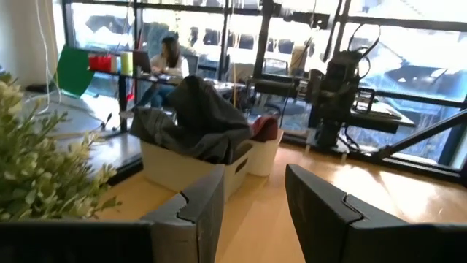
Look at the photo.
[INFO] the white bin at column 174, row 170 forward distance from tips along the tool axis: 10.3 inches.
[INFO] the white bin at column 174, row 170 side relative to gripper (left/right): Left.
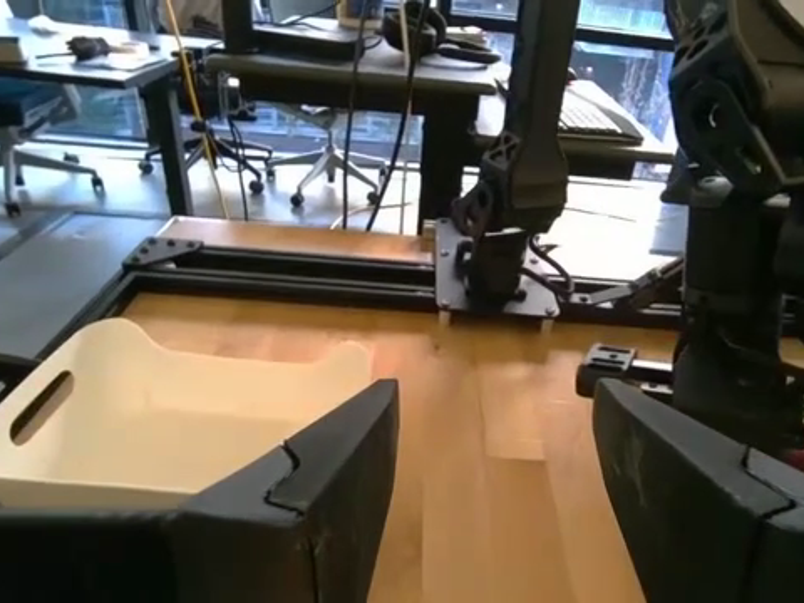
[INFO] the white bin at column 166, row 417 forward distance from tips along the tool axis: 9.6 inches.
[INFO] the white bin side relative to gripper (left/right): Left.
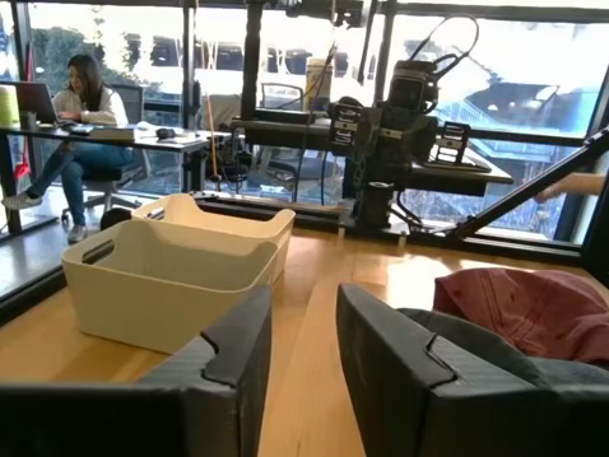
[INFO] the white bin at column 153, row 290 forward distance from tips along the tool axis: 9.0 inches.
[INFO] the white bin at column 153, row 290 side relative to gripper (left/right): Left.
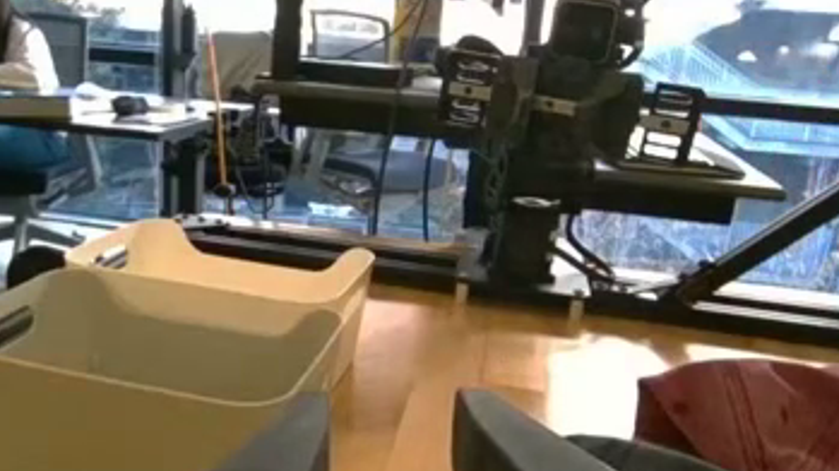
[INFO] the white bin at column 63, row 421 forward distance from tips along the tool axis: 9.3 inches.
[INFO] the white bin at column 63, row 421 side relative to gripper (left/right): Left.
